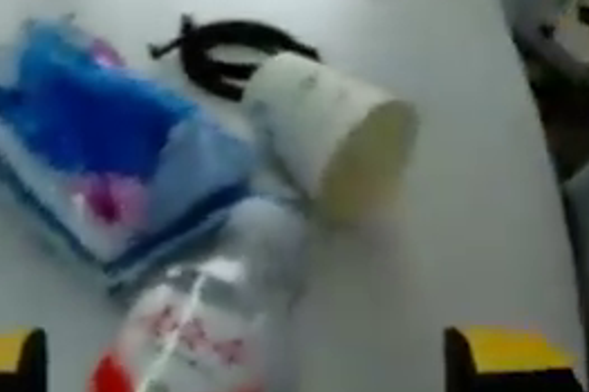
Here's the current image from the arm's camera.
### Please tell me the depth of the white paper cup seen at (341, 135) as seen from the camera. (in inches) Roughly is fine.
Its depth is about 8 in.

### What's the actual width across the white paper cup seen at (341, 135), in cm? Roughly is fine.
roughly 6 cm

